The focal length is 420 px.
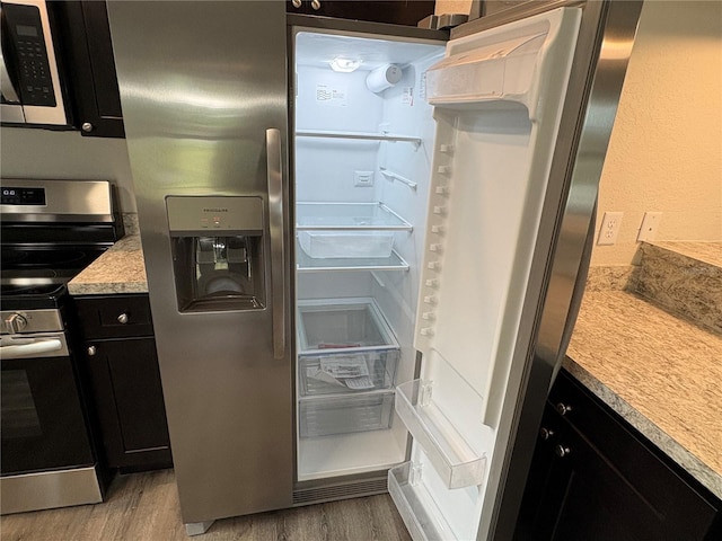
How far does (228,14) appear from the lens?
1.04 meters

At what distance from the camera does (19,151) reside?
1.79 m

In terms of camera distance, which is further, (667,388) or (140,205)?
(140,205)

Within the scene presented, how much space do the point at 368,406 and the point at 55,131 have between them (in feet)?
6.01

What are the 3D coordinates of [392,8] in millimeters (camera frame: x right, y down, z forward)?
(104, -876, 1388)

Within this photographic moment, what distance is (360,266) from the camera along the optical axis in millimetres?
1676

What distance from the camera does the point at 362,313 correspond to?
7.30 feet

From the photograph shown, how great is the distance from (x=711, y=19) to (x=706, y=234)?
2.33 feet

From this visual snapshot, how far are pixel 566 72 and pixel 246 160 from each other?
0.81 metres

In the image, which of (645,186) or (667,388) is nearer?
(667,388)

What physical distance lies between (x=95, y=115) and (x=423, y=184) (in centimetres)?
124

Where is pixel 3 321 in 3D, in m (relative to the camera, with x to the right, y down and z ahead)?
(-1.16, 0.17, 1.35)

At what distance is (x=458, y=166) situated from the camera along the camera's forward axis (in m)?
1.22

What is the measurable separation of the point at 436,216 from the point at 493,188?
29 centimetres

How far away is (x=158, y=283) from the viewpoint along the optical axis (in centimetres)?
123

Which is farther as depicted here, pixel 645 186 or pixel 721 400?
pixel 645 186

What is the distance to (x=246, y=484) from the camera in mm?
1566

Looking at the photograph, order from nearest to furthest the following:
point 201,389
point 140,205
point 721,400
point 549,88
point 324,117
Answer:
point 549,88 < point 721,400 < point 140,205 < point 201,389 < point 324,117

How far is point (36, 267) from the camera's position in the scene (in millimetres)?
1687

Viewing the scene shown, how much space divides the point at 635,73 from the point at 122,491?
250cm

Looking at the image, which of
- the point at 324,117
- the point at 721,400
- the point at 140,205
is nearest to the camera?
the point at 721,400

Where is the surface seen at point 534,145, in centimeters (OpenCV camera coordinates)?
(34, -25, 82)

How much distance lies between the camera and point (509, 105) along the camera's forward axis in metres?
0.92
